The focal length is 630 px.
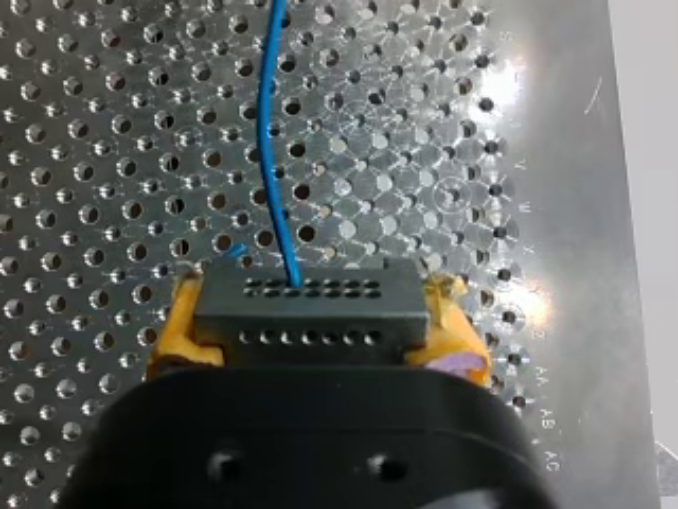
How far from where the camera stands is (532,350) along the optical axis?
11.95 inches

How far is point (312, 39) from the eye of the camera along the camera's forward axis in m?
0.300

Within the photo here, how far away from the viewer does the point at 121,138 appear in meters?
0.294

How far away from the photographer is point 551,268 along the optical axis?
0.998ft

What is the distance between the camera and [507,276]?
0.304 metres

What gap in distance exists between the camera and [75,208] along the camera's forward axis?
29.3cm

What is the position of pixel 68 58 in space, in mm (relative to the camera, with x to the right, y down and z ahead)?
(-126, -92, 293)

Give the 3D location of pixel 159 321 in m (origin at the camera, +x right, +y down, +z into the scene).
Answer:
(-0.085, 0.032, 0.295)

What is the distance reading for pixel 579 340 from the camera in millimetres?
305

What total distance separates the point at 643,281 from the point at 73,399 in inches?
10.94

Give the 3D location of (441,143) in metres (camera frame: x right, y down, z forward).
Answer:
(0.048, -0.052, 0.302)

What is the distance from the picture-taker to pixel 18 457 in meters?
0.292

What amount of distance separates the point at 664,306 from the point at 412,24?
182mm

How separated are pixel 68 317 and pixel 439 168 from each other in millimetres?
188

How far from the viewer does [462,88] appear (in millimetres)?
305

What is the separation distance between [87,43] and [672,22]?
10.95 inches

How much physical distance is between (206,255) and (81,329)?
0.225 ft

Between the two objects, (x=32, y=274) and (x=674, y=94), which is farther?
(x=674, y=94)

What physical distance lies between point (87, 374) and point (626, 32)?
0.992ft
